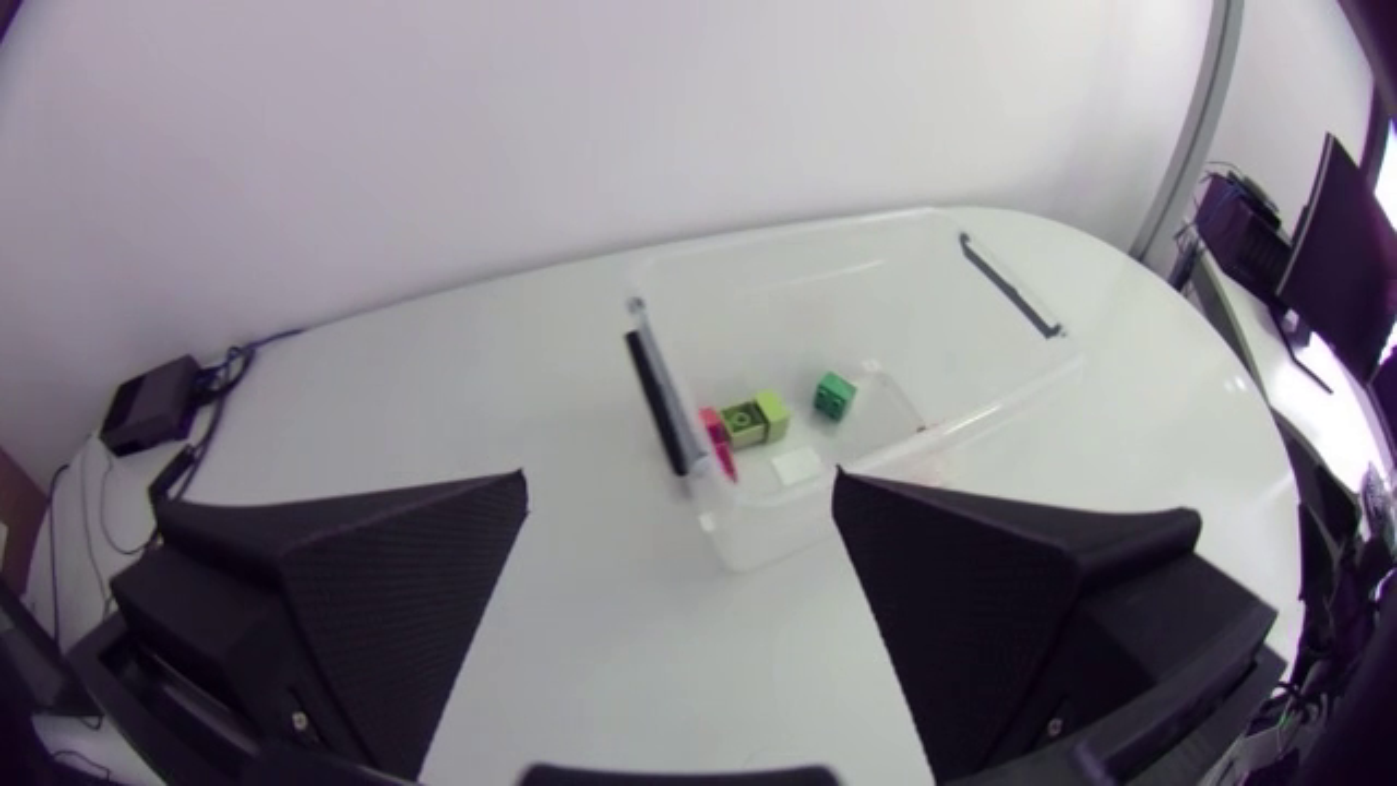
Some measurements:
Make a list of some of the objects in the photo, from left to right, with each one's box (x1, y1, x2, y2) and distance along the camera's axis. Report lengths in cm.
clear plastic container: [631, 210, 1078, 570], 45.1 cm
green cube: [720, 402, 766, 450], 41.0 cm
green cube: [753, 391, 790, 443], 40.6 cm
green cube: [814, 373, 856, 421], 42.1 cm

